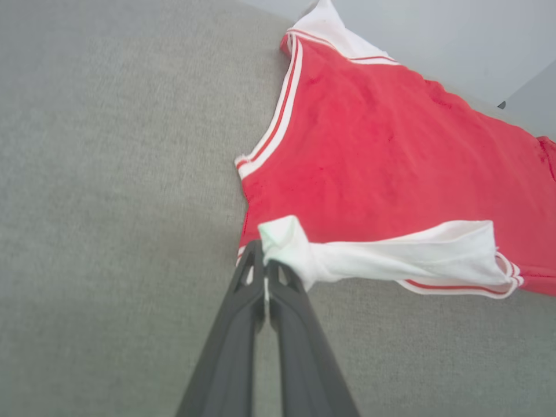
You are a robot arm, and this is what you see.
### Of the point at <207, 13> and the point at <183, 56>, is the latter farther from the camera?
(A) No
(B) Yes
(A)

### In this photo, does the point at <303, 66> lie less than 63cm from the point the shot was taken from?
(A) Yes
(B) No
(A)

### Could you estimate how far the point at <32, 380> is from the camera?
(A) 15.3cm
(B) 32.9cm
(A)

### How far off is the point at <87, 150> from the point at <207, 13>?
(A) 22.9cm
(B) 45.3cm
(C) 63.7cm
(D) 32.2cm
(A)

### Compare the depth of the point at <273, 91> and the point at <132, 179>. Which is farther?
(A) the point at <132, 179>
(B) the point at <273, 91>
(B)

### Range to the point at <87, 150>?
(A) 30.6cm
(B) 45.9cm
(C) 20.5cm
(D) 13.7cm
(C)

### Straight-line distance, the point at <32, 380> to the point at <273, 91>?
(A) 94.6cm
(B) 28.8cm
(C) 15.9cm
(D) 52.2cm
(B)

